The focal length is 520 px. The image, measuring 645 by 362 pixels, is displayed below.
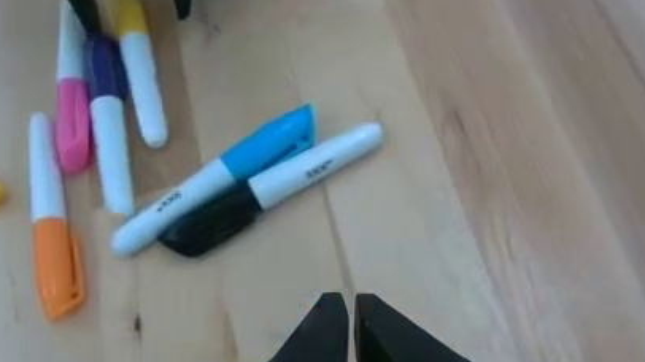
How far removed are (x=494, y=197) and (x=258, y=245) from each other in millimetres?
84

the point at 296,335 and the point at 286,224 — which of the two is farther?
the point at 286,224

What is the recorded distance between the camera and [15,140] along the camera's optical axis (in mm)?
213

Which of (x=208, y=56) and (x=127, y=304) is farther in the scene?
(x=208, y=56)

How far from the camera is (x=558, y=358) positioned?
0.158 m

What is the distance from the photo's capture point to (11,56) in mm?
231

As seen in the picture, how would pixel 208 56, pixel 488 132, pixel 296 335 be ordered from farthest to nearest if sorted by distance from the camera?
1. pixel 208 56
2. pixel 488 132
3. pixel 296 335

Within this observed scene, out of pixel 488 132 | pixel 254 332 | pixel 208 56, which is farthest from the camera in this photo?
pixel 208 56

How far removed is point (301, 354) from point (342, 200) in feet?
0.375

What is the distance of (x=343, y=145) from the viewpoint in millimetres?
185

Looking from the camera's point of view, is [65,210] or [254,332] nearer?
[254,332]

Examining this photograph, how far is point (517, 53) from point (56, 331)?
0.200 m

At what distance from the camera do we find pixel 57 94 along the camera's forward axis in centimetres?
20.8

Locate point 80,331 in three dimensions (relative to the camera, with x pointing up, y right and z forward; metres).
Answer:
(-0.054, -0.087, 0.177)

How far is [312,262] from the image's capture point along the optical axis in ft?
0.585

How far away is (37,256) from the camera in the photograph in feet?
0.592

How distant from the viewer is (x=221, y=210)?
0.179 meters

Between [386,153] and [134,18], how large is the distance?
0.401 ft

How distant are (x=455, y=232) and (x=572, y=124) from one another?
59 millimetres

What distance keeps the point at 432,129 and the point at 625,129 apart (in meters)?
0.066

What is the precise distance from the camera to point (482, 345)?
0.531 ft

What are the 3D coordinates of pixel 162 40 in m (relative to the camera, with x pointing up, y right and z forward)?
(0.061, -0.069, 0.225)

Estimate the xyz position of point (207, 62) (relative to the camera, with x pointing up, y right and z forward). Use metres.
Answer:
(0.049, -0.048, 0.217)
